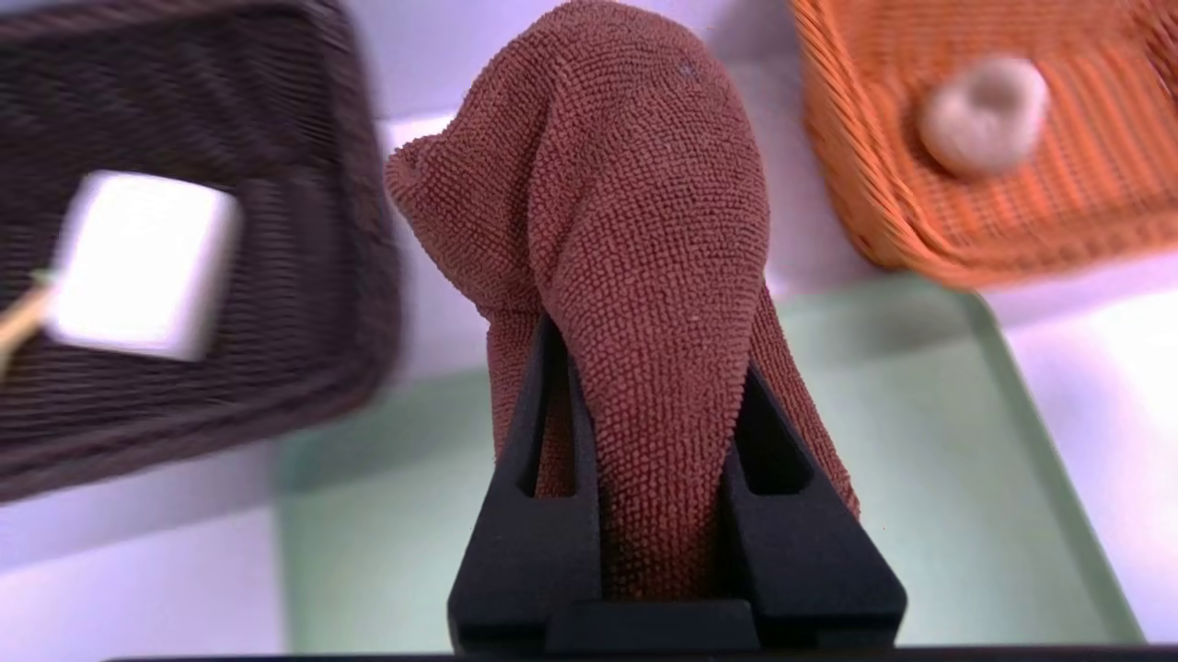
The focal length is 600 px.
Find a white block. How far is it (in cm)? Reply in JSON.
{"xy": [138, 262], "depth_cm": 28.0}
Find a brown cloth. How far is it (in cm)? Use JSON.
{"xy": [627, 239], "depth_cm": 8.8}
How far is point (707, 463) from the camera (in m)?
0.08
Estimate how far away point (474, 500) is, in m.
0.30
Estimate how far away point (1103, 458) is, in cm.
31.0
